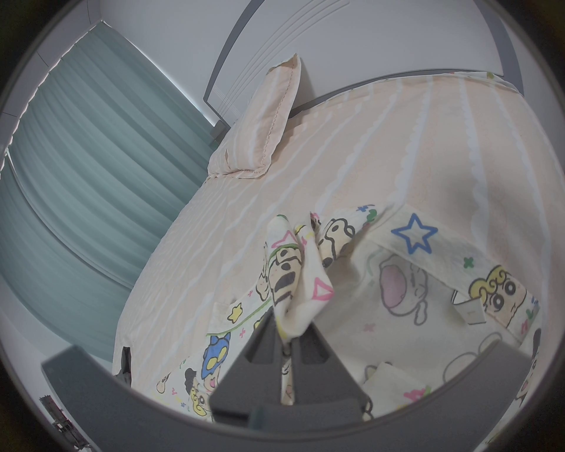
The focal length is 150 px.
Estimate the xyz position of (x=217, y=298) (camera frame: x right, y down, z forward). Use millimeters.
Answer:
(-89, 98, 187)

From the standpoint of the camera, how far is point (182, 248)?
42.3 cm

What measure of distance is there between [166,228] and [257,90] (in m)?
1.35

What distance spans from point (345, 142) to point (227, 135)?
0.77 metres

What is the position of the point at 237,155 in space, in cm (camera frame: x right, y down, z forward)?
(-13.3, -20.6, 41.2)

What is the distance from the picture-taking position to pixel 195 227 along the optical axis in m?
0.45

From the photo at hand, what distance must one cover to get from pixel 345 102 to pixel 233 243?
45.9cm

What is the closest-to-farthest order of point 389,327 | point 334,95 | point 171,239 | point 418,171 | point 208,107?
point 389,327 → point 418,171 → point 334,95 → point 171,239 → point 208,107

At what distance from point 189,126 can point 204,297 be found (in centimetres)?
157.2

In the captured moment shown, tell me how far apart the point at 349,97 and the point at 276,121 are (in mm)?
223

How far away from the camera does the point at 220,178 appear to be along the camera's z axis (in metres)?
0.61

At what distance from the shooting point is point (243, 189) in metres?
0.36

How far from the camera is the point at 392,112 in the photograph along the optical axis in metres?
0.20

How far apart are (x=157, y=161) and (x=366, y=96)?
59.68 inches

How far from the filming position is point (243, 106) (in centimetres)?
70.4

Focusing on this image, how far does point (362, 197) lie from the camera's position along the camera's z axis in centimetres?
14.6

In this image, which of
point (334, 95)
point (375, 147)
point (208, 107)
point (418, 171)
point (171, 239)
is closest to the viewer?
point (418, 171)

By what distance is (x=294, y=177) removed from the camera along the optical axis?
25.5 cm

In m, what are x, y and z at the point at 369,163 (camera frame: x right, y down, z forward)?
(0.109, -0.079, 0.168)

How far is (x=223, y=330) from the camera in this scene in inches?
4.71

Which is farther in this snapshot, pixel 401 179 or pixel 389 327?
pixel 401 179

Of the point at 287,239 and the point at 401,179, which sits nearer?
the point at 287,239
